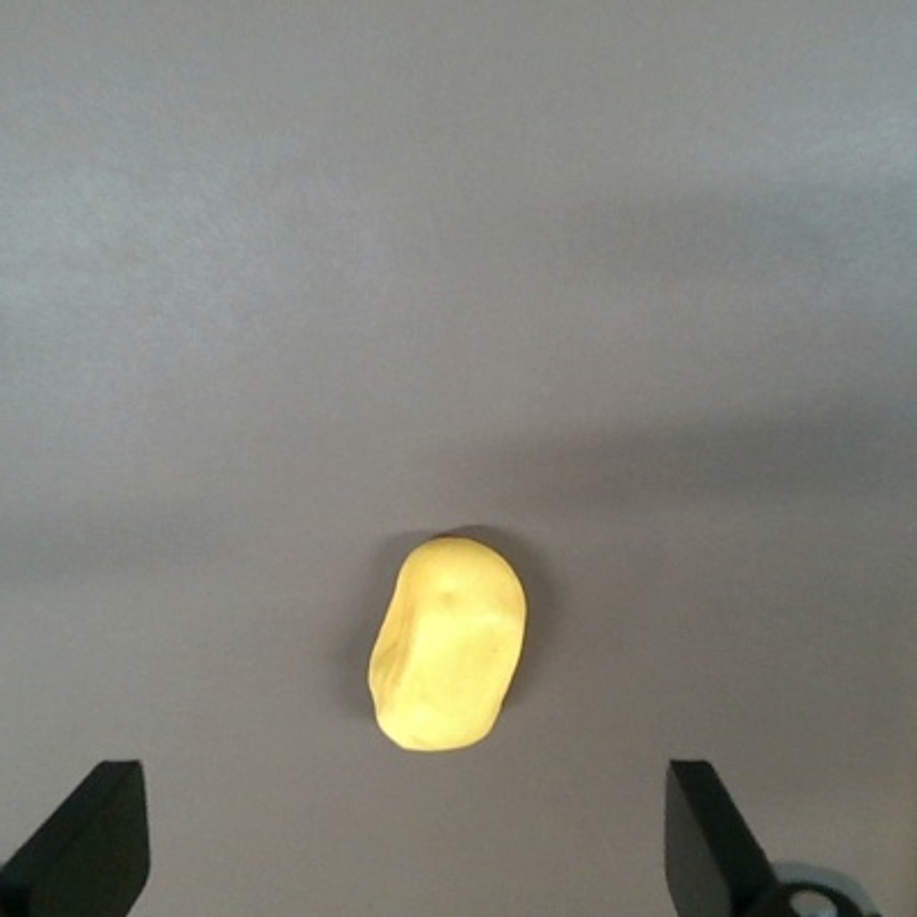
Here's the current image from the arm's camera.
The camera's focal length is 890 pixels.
[request] The potato — how wide is it in reality?
[reply] It measures about 5.8 cm.
[request] what depth is the potato at
[reply] It's roughly 35.2 cm from the lens.
[request] Length of the potato (longest side)?
[reply] Somewhere around 9.1 cm.
